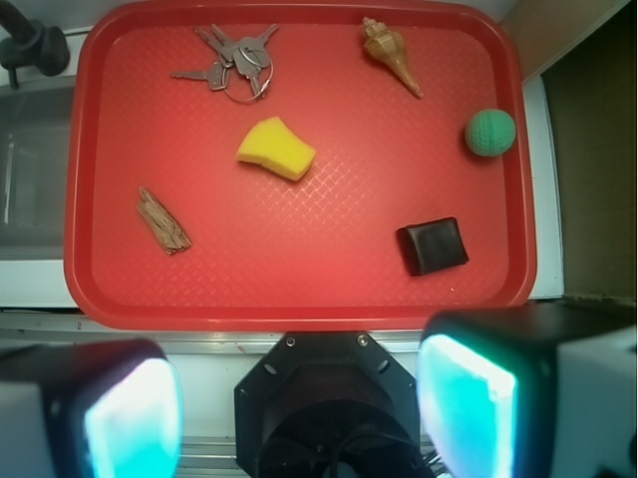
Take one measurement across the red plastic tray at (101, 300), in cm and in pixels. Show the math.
True span ~ 41.4 cm
Edge pixels: (69, 165), (528, 165)
Span in the image = 528 - 69 = 459 px
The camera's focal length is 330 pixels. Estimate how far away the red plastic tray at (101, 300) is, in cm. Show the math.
Depth = focal length * true span / span in the image = 330 * 41.4 / 459 = 29.8 cm
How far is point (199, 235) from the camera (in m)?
0.290
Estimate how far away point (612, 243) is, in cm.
25.4
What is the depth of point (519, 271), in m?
0.289
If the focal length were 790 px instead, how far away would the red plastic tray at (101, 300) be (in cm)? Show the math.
Depth = focal length * true span / span in the image = 790 * 41.4 / 459 = 71.3 cm
